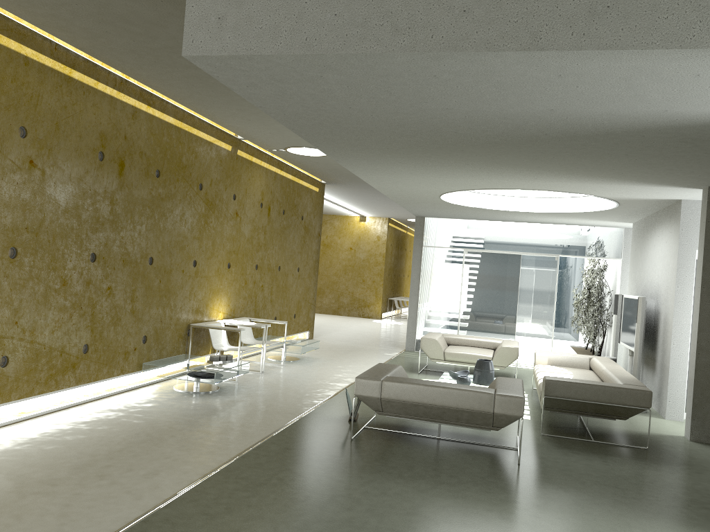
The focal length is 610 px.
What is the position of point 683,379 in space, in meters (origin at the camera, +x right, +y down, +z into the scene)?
(3.99, 1.39, 7.47)

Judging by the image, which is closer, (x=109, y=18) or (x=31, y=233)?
(x=109, y=18)

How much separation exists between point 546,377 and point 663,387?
2.36 metres

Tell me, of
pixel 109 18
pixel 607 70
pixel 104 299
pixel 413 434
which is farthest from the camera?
pixel 104 299

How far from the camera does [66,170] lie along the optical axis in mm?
5601

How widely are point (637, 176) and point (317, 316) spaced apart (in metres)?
13.8

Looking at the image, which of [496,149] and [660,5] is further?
[496,149]

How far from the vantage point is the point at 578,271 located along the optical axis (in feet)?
56.9

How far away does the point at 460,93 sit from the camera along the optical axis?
3.92 metres

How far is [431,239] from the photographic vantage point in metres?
12.3

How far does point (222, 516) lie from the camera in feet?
12.0

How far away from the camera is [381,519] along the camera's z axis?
3.81m

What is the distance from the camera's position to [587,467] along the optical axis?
17.2ft

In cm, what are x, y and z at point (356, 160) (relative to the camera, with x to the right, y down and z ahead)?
(2, -113, 658)

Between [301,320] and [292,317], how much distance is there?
54 centimetres

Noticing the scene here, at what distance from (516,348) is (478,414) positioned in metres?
4.10

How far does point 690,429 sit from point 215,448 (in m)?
4.92

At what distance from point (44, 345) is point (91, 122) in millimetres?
2128

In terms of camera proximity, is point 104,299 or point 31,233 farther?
point 104,299

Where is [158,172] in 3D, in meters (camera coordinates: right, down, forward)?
(-2.26, -1.07, 7.06)

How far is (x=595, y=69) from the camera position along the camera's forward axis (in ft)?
10.8

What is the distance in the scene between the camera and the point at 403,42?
3273 millimetres

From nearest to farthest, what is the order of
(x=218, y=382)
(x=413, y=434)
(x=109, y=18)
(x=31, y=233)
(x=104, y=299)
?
(x=109, y=18)
(x=31, y=233)
(x=413, y=434)
(x=104, y=299)
(x=218, y=382)
